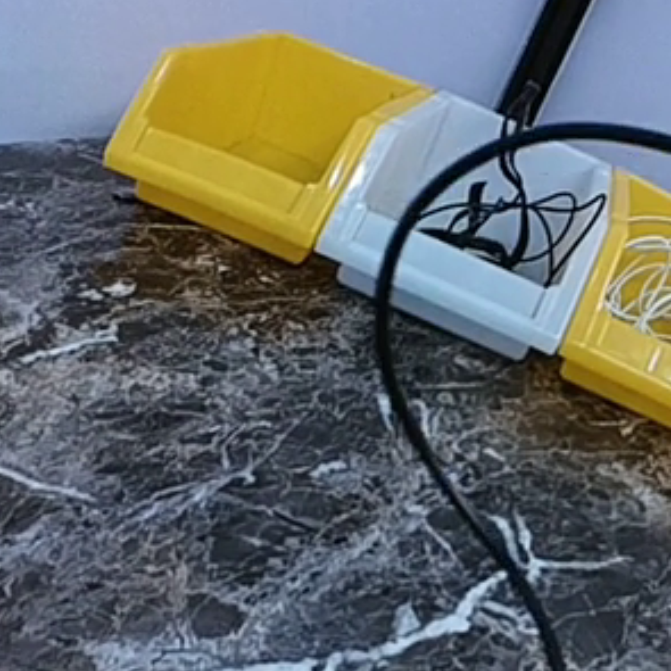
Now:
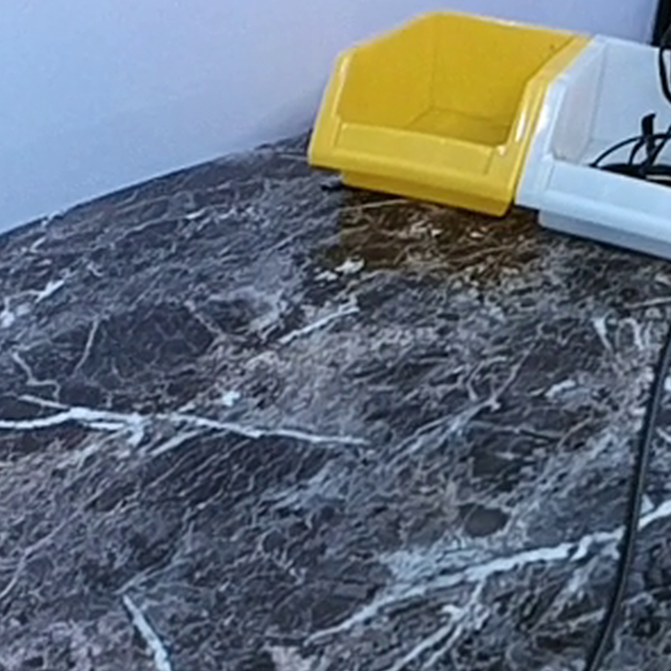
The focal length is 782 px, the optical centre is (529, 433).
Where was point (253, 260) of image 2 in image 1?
[16, 261]
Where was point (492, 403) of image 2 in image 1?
[246, 475]
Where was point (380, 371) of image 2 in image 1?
[126, 416]
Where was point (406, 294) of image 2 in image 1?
[173, 332]
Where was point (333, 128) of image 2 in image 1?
[137, 131]
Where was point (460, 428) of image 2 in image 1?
[204, 500]
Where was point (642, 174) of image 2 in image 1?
[460, 243]
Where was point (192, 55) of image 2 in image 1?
[15, 22]
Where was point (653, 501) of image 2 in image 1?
[420, 619]
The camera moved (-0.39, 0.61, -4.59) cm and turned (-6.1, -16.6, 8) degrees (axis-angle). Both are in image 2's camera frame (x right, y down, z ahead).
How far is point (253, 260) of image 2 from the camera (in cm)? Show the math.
Match in image 1: (16, 261)
Lens distortion: too large to triangulate
Depth by eye ≈ 37.5 cm
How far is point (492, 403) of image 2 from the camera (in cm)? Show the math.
Match in image 1: (246, 475)
Lens distortion: too large to triangulate
Depth by eye ≈ 31.5 cm
